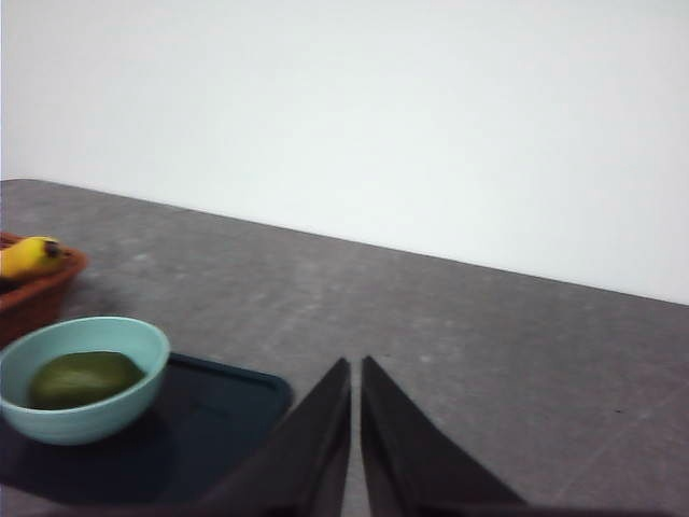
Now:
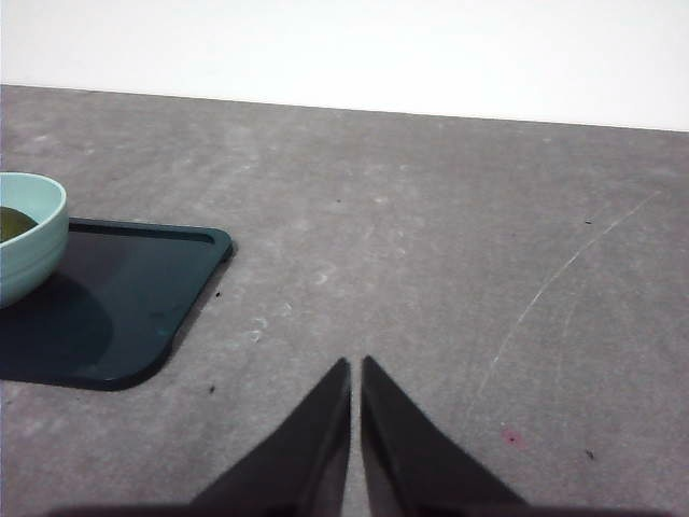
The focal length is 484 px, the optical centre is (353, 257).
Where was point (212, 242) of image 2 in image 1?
[274, 392]
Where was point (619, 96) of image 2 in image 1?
[661, 272]
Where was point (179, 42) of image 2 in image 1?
[266, 181]
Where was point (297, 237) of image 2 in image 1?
hidden
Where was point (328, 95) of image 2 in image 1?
[388, 237]
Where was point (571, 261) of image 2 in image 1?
[598, 455]
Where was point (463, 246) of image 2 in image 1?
[497, 423]
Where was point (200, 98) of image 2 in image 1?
[276, 226]
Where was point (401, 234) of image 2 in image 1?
[441, 401]
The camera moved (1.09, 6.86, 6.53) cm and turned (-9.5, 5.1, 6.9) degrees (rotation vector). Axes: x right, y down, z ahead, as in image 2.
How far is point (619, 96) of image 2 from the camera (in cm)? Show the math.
Same point in image 1: (661, 272)
Lens distortion: small
Corrected for the turn = (661, 272) rotated by (9.5, -5.1, -6.9) degrees = (602, 159)
Parallax in y = 159 - 96 = 63 px
Pixels from centre = 159 - 257 = -98 px
Depth = (focal length * move down - pixels from centre * move ahead) / parallax = (484 * 6.86 - (-98) * 6.53) / 63 = (3320.24 - (-639.94)) / 63 = 3960.18 / 63 = 62.9 cm
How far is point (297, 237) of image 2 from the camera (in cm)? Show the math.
Same point in image 1: hidden, so can't triangulate
Depth ~ 40.1 cm
